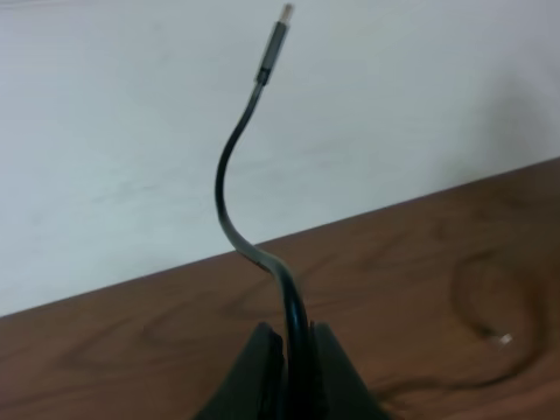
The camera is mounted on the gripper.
How distant is point (163, 189) from point (354, 233)?
Options: 102cm | 29cm | 190cm | 55cm
29cm
I need the actual distance from point (86, 204) to point (243, 310), not the on-screen one.
Options: 23cm | 8cm | 11cm | 16cm
23cm
Could you work out the distance between point (312, 309) and point (442, 286)?
Options: 30cm | 18cm
18cm
In this picture, how far from the camera is point (354, 233)?
Options: 32cm | 59cm
59cm
What depth would a depth sensor at the camera report for point (86, 204)?
Options: 14cm | 31cm | 21cm | 46cm
46cm
What depth does the camera see point (243, 310) at?
Options: 23cm | 49cm
49cm
How far is point (312, 309) from where the picture was taken?
Options: 49cm | 106cm | 231cm
49cm
Would you say point (221, 333) sits under 90cm away from the camera?
Options: No | Yes
Yes
